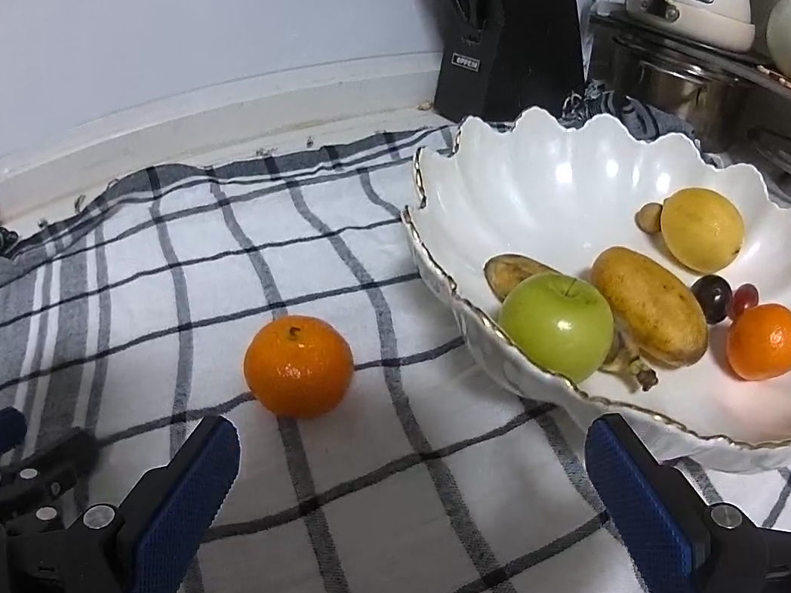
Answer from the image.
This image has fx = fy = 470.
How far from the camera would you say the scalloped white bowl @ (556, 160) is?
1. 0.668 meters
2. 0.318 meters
2
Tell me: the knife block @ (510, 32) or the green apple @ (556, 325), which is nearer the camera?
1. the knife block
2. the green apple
2
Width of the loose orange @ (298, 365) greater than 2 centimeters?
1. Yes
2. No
1
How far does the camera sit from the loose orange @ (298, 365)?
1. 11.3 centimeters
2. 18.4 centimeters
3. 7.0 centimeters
2
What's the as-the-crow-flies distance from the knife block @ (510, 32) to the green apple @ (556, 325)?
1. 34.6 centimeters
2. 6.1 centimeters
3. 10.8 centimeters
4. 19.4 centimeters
1
